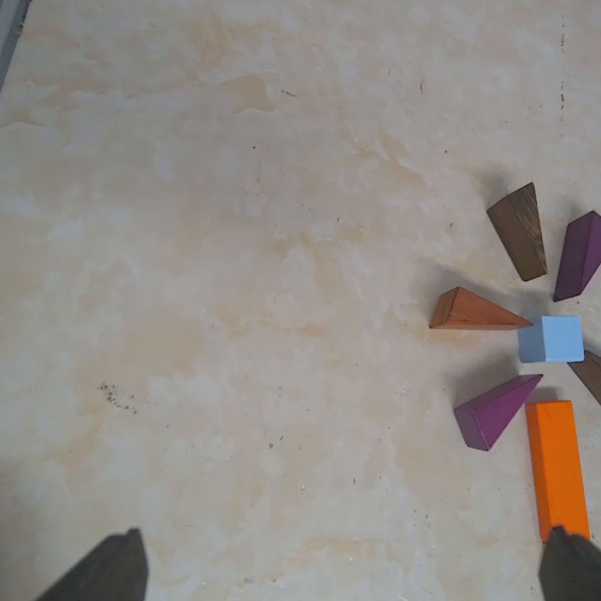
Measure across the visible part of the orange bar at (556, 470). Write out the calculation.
Real size ≈ 3.3 cm
Edge pixels: (534, 473), (581, 467)
Size in the image = √((581 - 534)² + (473 - 467)²) = 47 px
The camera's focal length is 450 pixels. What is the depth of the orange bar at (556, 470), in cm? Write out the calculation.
Distance = focal length · real size / size in the image = 450 · 3.3 / 47 = 31.6 cm
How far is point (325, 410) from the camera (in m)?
0.294
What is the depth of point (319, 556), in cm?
28.0
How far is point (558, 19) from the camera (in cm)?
38.5
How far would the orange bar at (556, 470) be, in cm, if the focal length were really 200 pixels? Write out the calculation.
Distance = focal length · real size / size in the image = 200 · 3.3 / 47 = 14.0 cm
